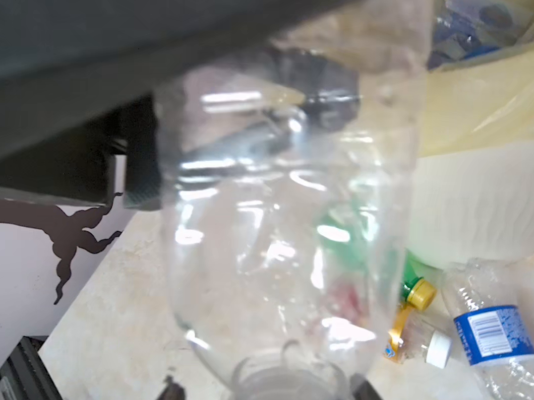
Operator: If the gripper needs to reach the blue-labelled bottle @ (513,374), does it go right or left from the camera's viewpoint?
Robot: Right
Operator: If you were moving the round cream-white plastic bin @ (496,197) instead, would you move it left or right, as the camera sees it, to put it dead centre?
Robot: Left
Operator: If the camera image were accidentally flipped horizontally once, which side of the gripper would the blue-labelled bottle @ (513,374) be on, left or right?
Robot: Left
